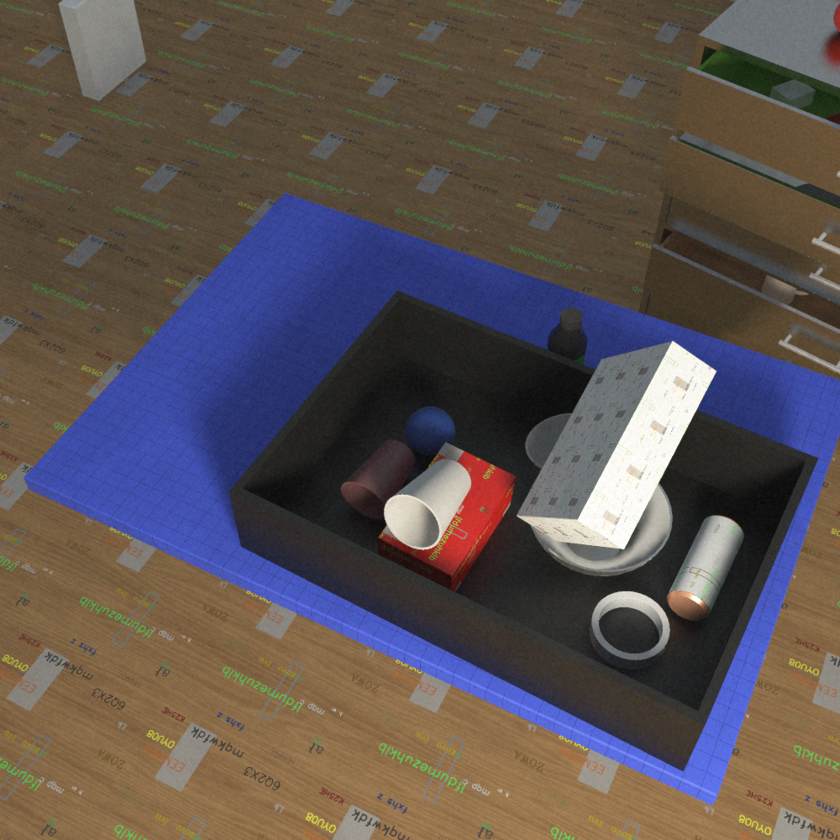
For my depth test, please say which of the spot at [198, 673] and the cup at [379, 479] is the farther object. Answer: the spot at [198, 673]
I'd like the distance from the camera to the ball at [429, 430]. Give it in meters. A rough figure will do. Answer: 1.5 m
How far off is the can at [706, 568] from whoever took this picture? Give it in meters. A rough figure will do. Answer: 1.3 m
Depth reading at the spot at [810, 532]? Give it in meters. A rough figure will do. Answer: 2.3 m
